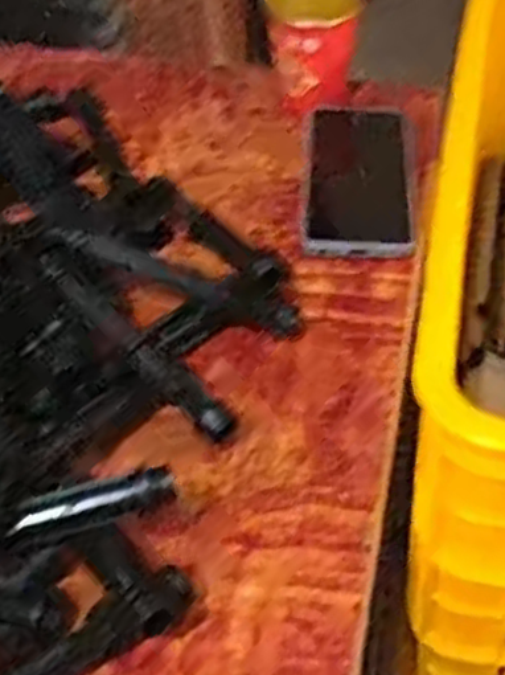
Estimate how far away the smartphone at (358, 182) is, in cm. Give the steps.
Edges: (358, 107), (358, 255)
Actual size parallel to the image plane ~ 10.6 cm
Apparent size = 255 - 107 = 148 px
Focal length ~ 940 px
Distance = focal length * actual size / apparent size = 940 * 10.6 / 148 = 67.3 cm
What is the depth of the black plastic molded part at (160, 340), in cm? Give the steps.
Edges: (39, 259), (234, 419)
Actual size parallel to the image plane ~ 13.7 cm
Apparent size = sqrt((234 - 39)**2 + (419 - 259)**2) = 252 px
Distance = focal length * actual size / apparent size = 940 * 13.7 / 252 = 51.1 cm
